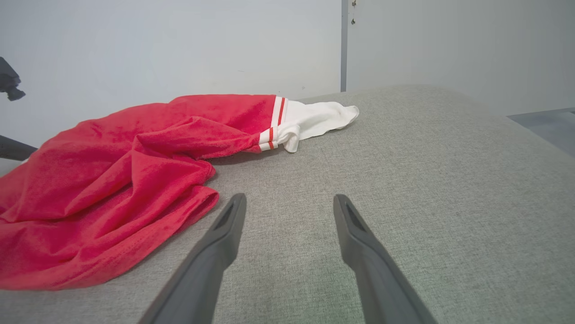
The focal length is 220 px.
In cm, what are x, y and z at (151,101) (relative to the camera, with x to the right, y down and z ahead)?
(-35.8, -20.1, 57.7)

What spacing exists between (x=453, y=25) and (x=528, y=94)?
412 millimetres

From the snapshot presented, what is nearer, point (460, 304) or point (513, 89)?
point (460, 304)

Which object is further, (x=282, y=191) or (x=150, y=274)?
(x=282, y=191)

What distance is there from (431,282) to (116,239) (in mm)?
228

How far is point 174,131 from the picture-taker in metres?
0.216

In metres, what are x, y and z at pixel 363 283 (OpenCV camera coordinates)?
(0.025, 0.035, 0.072)

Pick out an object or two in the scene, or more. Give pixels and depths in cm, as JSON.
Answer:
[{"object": "pale wall", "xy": [179, 45], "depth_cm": 51.2}, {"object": "garment", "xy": [112, 179], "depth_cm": 21.3}]

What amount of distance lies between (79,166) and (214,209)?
0.491 feet

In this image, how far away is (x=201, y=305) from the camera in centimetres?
6.2

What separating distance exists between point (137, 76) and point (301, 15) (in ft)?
1.389

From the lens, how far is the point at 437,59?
0.627 m

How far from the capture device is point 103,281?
0.526 feet

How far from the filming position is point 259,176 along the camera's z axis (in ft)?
0.742

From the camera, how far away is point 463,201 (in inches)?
7.20

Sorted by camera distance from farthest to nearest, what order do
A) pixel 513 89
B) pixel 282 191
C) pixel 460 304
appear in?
pixel 513 89 → pixel 282 191 → pixel 460 304

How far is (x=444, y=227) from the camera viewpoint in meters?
0.167

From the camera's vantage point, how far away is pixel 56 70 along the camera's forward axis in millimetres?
509
